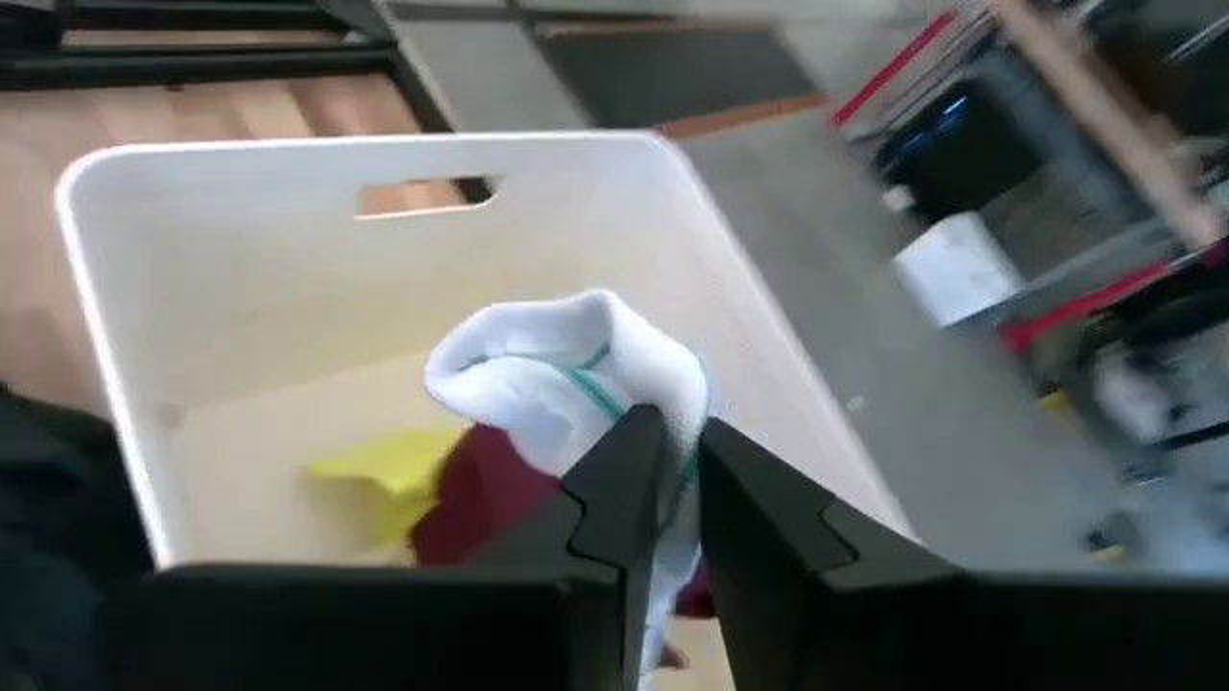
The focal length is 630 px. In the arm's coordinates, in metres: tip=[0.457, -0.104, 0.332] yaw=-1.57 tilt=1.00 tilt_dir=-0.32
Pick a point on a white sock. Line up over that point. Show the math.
White sock: at (567, 392)
Where the gripper would land: (673, 454)
Gap right in the image ~ -0.016 m
Gap up in the image ~ 0.013 m
Image right, in the arm's axes = (cos(yaw), sin(yaw)) = (cos(-1.57), sin(-1.57)) = (0.001, -1.000)
Image up, in the arm's axes = (-sin(yaw), cos(yaw)) = (1.000, 0.001)
Move = gap right * image right + gap up * image up = -0.016 * (0.001, -1.000) + 0.013 * (1.000, 0.001) = (0.013, 0.016) m
New position = tip + move = (0.457, -0.104) + (0.013, 0.016) = (0.470, -0.088) m
Distance to move = sqrt(0.013**2 + 0.016**2) = 0.021 m
Already lined up (within 0.02 m)? 0.021 >= 0.02, so no
